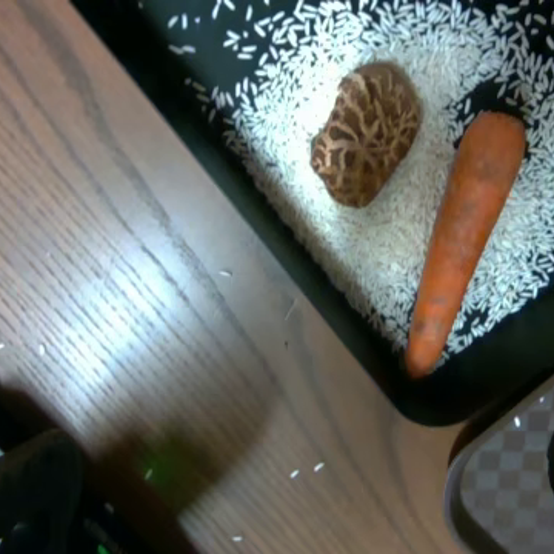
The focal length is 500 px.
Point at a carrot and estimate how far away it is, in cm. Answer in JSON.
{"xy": [491, 146], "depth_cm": 22.1}
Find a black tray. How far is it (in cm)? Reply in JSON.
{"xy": [491, 374], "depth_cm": 26.1}
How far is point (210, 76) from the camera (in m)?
0.238
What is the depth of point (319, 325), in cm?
26.8
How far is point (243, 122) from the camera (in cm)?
24.3
